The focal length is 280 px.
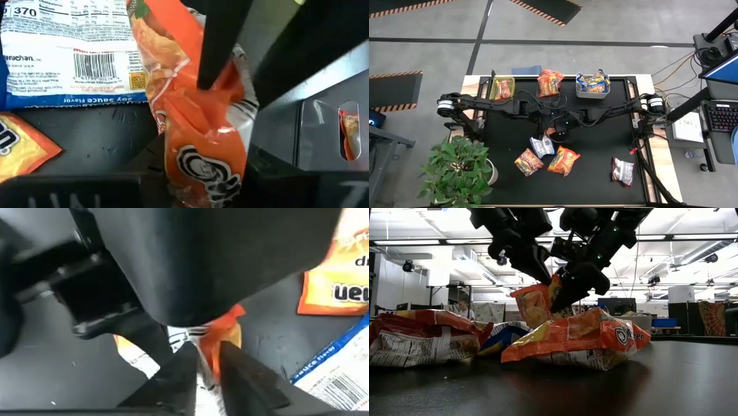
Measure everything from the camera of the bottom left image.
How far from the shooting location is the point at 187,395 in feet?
0.212

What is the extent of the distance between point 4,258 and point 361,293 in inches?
8.67

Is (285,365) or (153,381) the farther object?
(285,365)

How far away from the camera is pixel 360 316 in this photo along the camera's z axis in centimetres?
21.6

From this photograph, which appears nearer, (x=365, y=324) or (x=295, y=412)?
(x=295, y=412)

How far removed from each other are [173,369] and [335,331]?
18.5 centimetres

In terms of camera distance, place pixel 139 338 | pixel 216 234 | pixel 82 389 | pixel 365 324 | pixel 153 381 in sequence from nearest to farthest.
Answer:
1. pixel 216 234
2. pixel 153 381
3. pixel 139 338
4. pixel 365 324
5. pixel 82 389

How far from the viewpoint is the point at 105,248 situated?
4.00 inches

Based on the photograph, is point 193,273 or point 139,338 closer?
point 193,273

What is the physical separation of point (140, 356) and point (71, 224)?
0.769ft

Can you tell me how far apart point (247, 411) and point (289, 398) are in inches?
0.58

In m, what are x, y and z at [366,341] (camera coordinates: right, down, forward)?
(0.123, 0.020, 0.186)

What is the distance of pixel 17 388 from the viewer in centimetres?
26.5

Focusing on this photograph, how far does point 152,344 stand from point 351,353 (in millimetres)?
143

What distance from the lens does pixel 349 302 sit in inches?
8.19

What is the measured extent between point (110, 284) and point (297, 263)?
0.210 ft

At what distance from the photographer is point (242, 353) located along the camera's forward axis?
0.305 feet

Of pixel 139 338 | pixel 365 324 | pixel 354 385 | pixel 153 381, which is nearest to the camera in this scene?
pixel 153 381

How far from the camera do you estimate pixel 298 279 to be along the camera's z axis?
235 mm

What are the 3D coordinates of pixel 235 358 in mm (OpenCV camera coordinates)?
(16, 15, 88)

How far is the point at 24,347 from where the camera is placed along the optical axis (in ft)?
0.907

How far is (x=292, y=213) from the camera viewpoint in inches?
1.74

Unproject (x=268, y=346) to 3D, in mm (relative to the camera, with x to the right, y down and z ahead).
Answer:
(69, 28, 225)
